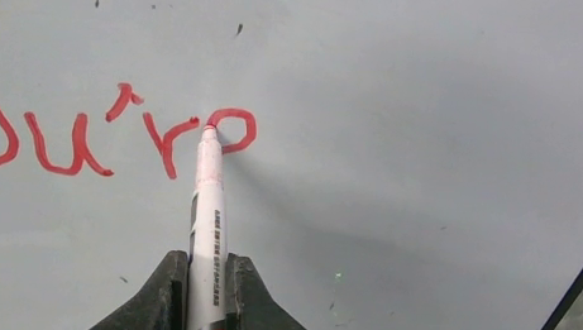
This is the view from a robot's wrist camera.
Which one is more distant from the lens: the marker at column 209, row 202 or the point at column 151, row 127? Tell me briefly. Looks like the point at column 151, row 127.
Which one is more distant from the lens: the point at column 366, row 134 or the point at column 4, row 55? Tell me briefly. Looks like the point at column 366, row 134.
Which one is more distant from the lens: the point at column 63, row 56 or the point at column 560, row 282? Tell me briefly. Looks like the point at column 560, row 282.
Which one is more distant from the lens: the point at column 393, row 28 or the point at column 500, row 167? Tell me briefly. Looks like the point at column 500, row 167.
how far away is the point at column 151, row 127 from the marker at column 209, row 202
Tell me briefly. Estimated: 4.5cm.
